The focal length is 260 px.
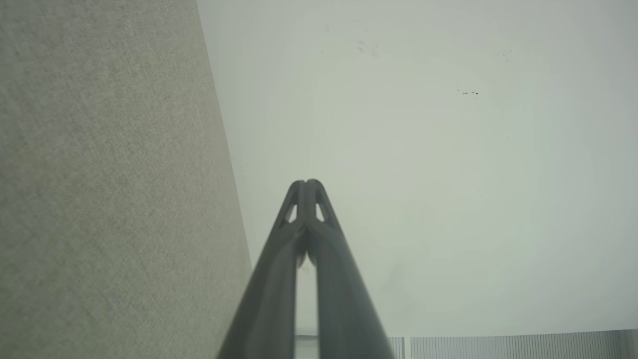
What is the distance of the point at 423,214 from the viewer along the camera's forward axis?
28.34 inches

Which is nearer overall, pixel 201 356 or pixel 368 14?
pixel 201 356

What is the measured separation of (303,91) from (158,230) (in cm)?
42.4

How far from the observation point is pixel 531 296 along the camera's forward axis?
87.0cm

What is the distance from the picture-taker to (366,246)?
82.6 cm

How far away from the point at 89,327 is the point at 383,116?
1.897ft

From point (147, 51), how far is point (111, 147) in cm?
9.3

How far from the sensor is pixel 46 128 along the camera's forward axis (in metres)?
0.13

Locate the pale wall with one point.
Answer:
(455,171)

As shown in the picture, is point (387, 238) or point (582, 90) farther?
point (387, 238)

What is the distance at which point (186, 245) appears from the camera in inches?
10.76

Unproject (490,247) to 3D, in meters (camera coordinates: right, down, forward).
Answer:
(0.506, 0.201, 0.773)

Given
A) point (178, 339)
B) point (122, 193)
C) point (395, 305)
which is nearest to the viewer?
point (122, 193)

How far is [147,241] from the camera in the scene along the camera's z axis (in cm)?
21.2

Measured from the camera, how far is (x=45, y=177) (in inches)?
5.12

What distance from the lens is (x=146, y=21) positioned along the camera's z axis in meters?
0.20

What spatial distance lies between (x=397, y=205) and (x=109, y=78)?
0.66m

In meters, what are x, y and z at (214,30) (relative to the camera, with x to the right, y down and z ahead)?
(-0.204, -0.291, 0.485)
